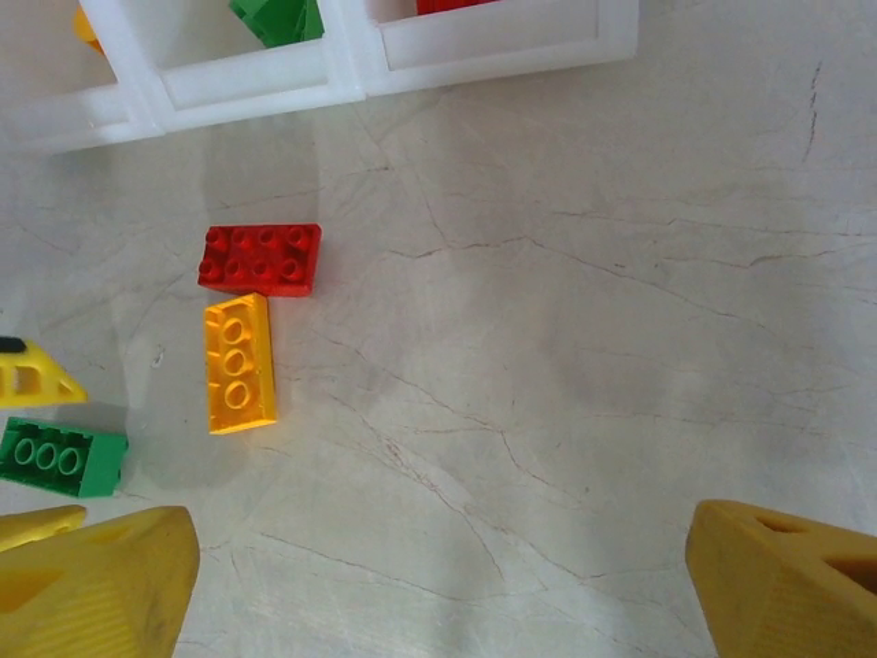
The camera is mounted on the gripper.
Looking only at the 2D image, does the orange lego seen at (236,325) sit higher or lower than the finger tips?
higher
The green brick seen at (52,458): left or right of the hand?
left
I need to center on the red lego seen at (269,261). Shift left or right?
left
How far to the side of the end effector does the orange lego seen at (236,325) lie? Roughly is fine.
left by 4 inches
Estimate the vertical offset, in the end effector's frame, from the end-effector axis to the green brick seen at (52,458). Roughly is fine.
down by 4 inches
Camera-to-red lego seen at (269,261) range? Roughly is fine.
10 inches
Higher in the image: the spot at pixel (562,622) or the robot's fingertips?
the robot's fingertips
